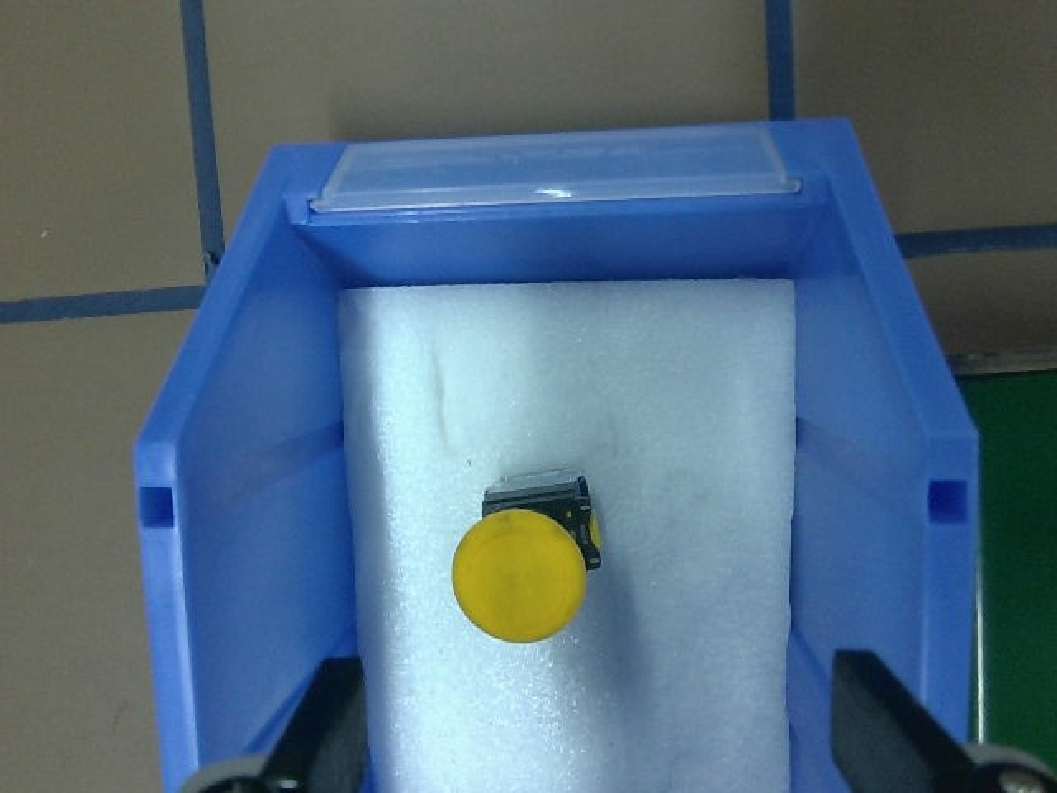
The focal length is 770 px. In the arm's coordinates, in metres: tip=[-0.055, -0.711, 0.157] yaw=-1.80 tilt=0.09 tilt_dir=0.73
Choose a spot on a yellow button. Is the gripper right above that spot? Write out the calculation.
Yellow button: pixel (519, 574)
Going straight down, the gripper lands at: (593, 591)
Offset right in the image ≈ -0.021 m
Offset up in the image ≈ 0.005 m
Image right, in the arm's axes = (cos(yaw), sin(yaw)) = (cos(-1.80), sin(-1.80)) = (-0.227, -0.974)
Image up, in the arm's axes = (-sin(yaw), cos(yaw)) = (0.974, -0.227)
Move = offset right * image right + offset up * image up = -0.021 * (-0.227, -0.974) + 0.005 * (0.974, -0.227) = (0.010, 0.019) m
Target = tip + move = (-0.055, -0.711) + (0.010, 0.019) = (-0.045, -0.692) m
Distance to move = sqrt(0.010^2 + 0.019^2) = 0.021 m
Lined up (within 0.02 m)? 0.021 >= 0.02, so no
